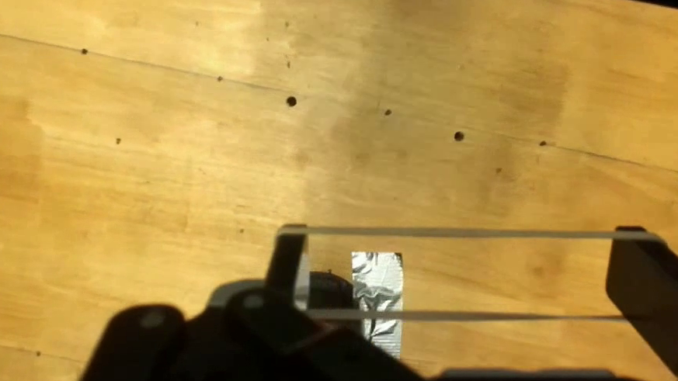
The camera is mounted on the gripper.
The vector from the pale elastic @ [458, 233] to the wooden table @ [163, 192] has a length of 28.3 centimeters.
In this image, the depth of the wooden table @ [163, 192] is roughly 54.7 centimeters.
The distance between the lens and the point at [405, 221] is 54.3 centimeters.
The point at [612, 91] lies at a distance from the point at [450, 85] of about 14.7 centimeters.
From the viewpoint of this photo, the pale elastic @ [458, 233] is 54.0 centimeters away.
From the lens, the point at [29, 163] is about 54.8 centimeters away.
